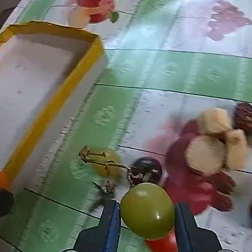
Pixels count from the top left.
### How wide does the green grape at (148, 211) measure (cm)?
That'd be about 2.4 centimetres.

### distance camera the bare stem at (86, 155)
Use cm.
Roughly 22.5 centimetres.

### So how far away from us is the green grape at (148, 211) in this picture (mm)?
Somewhere near 109 millimetres.

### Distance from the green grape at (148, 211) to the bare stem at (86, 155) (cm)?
Somewhere around 12.9 centimetres.

